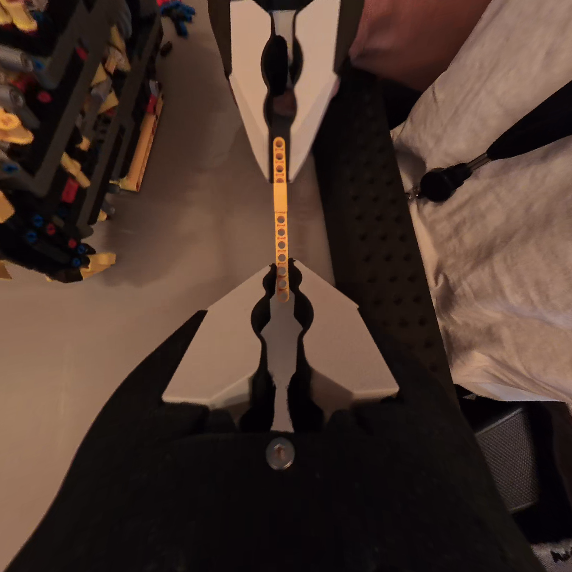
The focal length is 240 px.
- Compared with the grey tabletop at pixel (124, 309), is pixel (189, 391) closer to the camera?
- yes
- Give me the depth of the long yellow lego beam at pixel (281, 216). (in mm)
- Seen from the camera, the long yellow lego beam at pixel (281, 216) lies at a depth of 149 millimeters.
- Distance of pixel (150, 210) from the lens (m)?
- Along the camera's viewing axis, pixel (150, 210) is 0.200 meters out.
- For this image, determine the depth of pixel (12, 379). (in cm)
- The camera sees pixel (12, 379) at a depth of 15.0 centimeters.
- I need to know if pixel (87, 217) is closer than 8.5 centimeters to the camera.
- no
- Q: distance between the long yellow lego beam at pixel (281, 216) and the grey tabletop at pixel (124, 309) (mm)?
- The distance from the long yellow lego beam at pixel (281, 216) to the grey tabletop at pixel (124, 309) is 134 millimeters.
